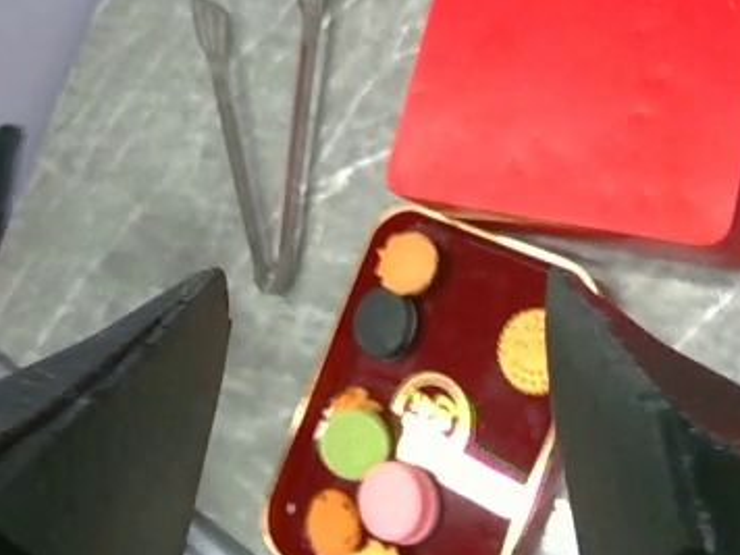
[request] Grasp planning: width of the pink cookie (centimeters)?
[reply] 5.1 cm
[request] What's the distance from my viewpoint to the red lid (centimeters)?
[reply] 42.0 cm
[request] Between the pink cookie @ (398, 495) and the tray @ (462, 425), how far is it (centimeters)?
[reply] 5.6 cm
